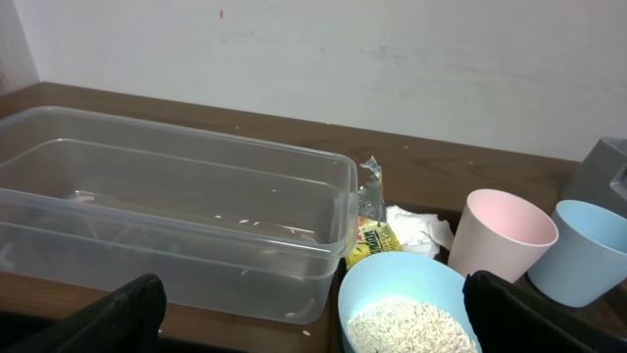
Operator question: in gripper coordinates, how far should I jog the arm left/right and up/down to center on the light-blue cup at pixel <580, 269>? right: 235 millimetres and down: 124 millimetres
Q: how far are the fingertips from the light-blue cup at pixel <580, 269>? approx. 302 millimetres
